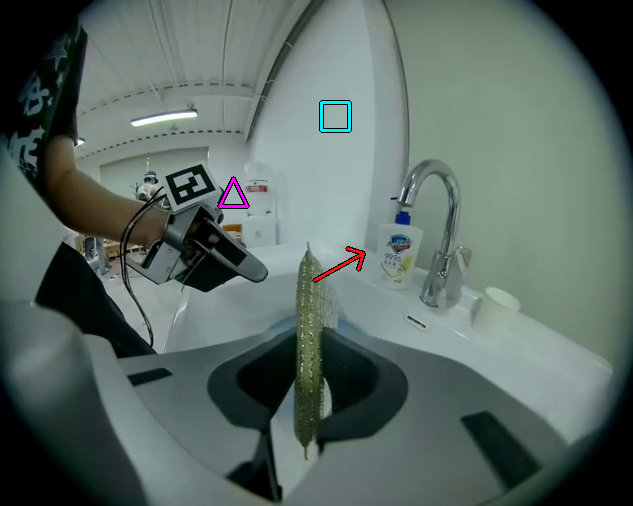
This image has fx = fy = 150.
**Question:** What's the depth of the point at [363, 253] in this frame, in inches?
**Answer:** 18.4

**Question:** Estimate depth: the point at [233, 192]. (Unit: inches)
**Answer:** 121.7

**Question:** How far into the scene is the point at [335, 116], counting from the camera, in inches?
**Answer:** 19.5

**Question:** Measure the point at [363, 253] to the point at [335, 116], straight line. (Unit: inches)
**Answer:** 22.9

